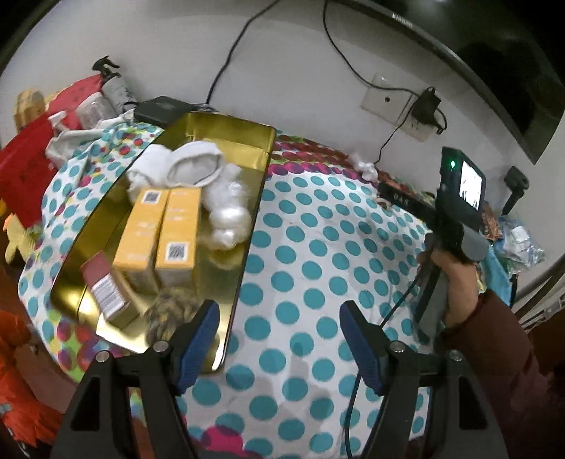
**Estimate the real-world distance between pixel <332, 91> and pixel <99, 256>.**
44.6 cm.

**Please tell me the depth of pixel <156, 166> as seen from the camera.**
19.1 cm.

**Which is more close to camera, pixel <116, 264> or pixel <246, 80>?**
Pixel <116, 264>.

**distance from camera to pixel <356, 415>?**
15.4 cm.

